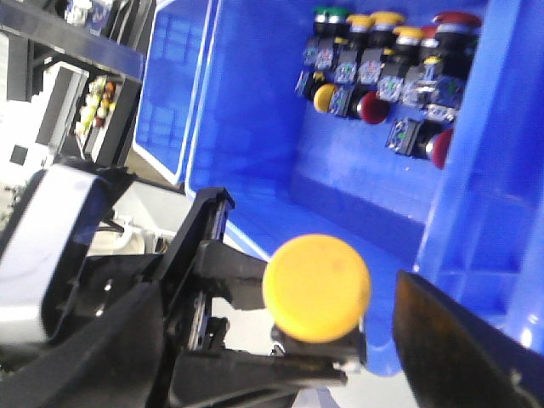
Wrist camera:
The yellow button at (316, 280) measures 3.6 centimetres across.
Seen from the camera, the blue box at (303, 170) lies at a depth of 58.6 centimetres.
The Euclidean distance from the yellow button at (316, 280) to the blue box at (303, 170) measures 45.1 centimetres.
